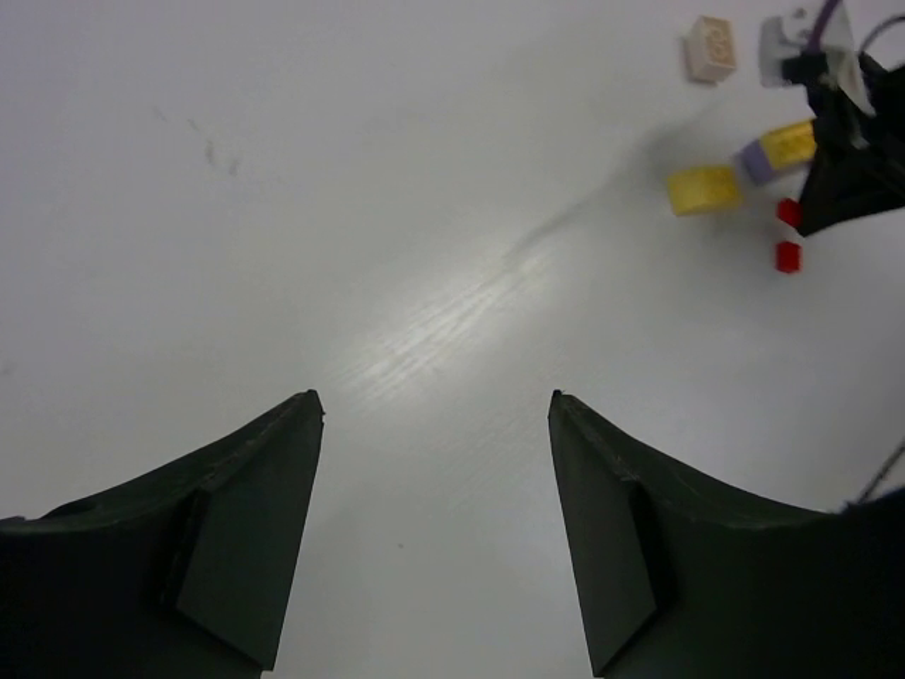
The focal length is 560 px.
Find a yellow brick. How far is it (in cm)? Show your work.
Pixel: (699, 190)
Edges: (669, 194), (737, 184)
Size in pixels = sqrt((737 - 669)**2 + (194 - 184)**2) = 69 px
Real size ~ 5.5 cm
Distance from the camera = focal length * real size / size in pixels = 560 * 5.5 / 69 = 44.6 cm
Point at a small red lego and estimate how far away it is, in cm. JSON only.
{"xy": [786, 251], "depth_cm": 46.0}
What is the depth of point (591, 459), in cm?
10.6
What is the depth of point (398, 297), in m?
0.366
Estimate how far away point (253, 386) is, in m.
0.330
